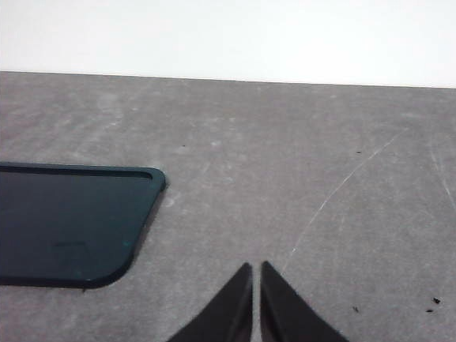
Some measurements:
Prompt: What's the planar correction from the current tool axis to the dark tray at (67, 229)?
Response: Left 16.1 cm, then down 7.2 cm

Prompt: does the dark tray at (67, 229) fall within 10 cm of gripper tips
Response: No

